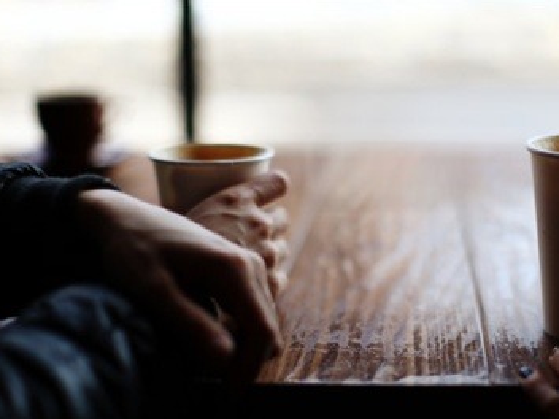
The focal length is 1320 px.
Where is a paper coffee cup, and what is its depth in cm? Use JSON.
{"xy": [204, 170], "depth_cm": 88.3}
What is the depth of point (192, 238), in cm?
74.1
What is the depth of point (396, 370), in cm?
78.5
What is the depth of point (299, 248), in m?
1.027
